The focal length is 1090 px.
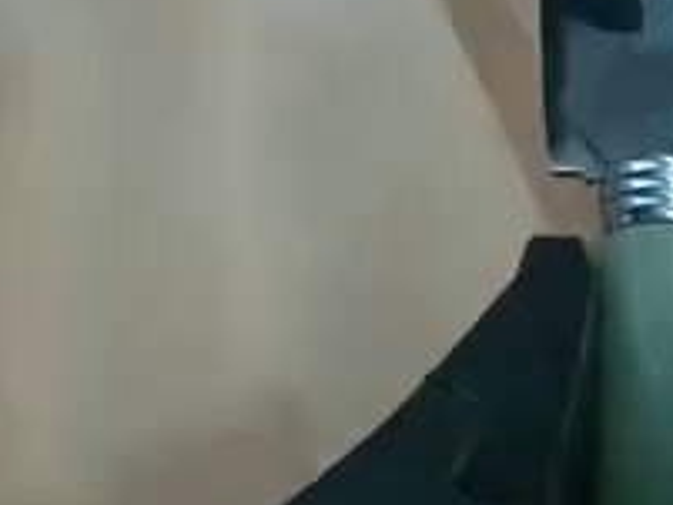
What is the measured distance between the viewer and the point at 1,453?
18.4 cm

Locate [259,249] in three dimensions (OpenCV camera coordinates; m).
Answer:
(-0.012, -0.001, 0.190)

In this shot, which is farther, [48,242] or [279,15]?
[279,15]

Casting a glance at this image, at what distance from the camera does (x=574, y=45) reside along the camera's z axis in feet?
0.39

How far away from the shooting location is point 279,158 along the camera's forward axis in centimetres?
20.3

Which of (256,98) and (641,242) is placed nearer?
(641,242)

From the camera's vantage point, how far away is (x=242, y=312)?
182 mm

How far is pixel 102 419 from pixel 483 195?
67 millimetres

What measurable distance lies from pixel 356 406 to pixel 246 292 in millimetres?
33

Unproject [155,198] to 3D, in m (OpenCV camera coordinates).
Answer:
(-0.031, -0.010, 0.210)

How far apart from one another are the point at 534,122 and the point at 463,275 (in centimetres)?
3.2

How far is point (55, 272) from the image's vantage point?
0.21 metres

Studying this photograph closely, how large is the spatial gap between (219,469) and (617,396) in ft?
0.28

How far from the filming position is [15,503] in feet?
0.57

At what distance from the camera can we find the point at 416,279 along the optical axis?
0.17m

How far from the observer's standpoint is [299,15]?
0.23m

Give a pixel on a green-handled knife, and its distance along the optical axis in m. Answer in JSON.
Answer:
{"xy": [621, 122], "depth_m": 0.111}

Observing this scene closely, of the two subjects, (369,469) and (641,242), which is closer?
(369,469)
